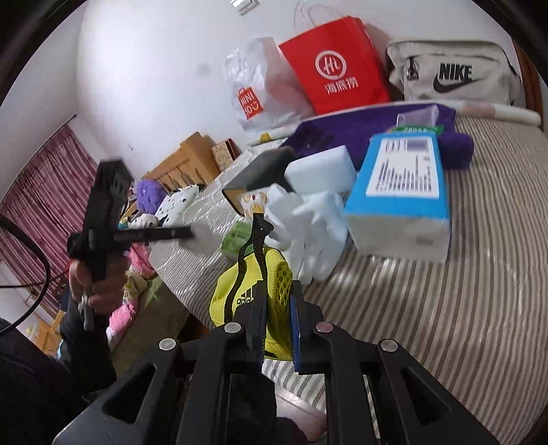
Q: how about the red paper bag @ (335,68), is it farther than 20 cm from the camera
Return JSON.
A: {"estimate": true}
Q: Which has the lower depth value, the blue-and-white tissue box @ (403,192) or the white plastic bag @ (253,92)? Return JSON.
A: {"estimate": "blue-and-white tissue box"}
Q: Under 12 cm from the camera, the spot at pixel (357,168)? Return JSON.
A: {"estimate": false}
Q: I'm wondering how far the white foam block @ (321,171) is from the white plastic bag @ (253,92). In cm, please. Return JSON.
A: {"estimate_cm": 47.8}
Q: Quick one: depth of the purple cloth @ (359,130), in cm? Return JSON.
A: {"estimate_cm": 39.2}
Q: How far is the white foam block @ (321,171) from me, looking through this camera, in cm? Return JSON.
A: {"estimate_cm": 22.5}
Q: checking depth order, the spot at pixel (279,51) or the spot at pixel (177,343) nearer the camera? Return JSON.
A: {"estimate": "spot at pixel (177,343)"}
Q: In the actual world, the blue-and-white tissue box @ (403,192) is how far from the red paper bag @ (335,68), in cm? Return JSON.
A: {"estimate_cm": 47.5}
